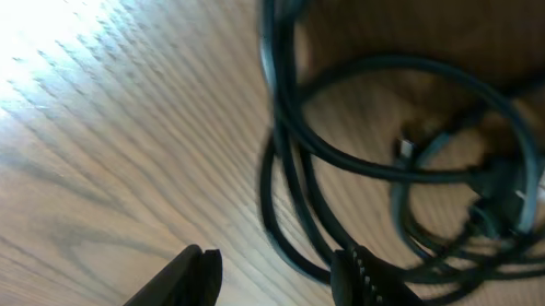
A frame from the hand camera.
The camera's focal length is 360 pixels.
camera to the surface at (x=208, y=141) distance pls
A. 125 millimetres
B. 348 millimetres
C. 581 millimetres
D. 209 millimetres
Answer: A. 125 millimetres
camera to the surface at (x=183, y=193) distance pls
A. 255 millimetres
B. 149 millimetres
Answer: B. 149 millimetres
camera to the surface at (x=276, y=89) distance pls
A. 92 millimetres
B. 133 millimetres
C. 64 millimetres
D. 192 millimetres
Answer: A. 92 millimetres
camera to the surface at (x=82, y=280) distance pls
A. 356 millimetres
B. 214 millimetres
C. 593 millimetres
Answer: B. 214 millimetres
camera to the surface at (x=84, y=144) distance pls
A. 127 millimetres
B. 33 millimetres
C. 247 millimetres
D. 65 millimetres
Answer: A. 127 millimetres
camera to the surface at (x=246, y=289) distance pls
A. 379 millimetres
B. 222 millimetres
C. 130 millimetres
D. 649 millimetres
Answer: B. 222 millimetres
